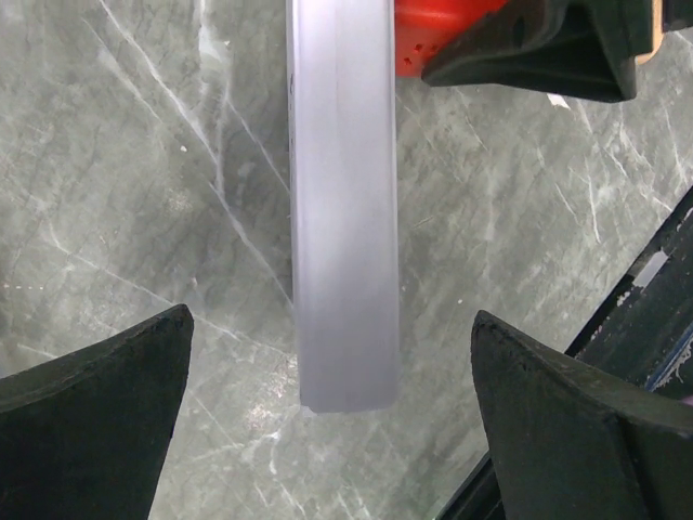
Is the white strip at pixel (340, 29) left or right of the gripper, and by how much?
Right by 0.3 centimetres

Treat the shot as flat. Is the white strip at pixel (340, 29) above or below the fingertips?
Above

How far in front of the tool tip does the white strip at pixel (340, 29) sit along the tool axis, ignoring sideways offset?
5.4 centimetres

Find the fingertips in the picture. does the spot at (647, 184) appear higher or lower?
Higher

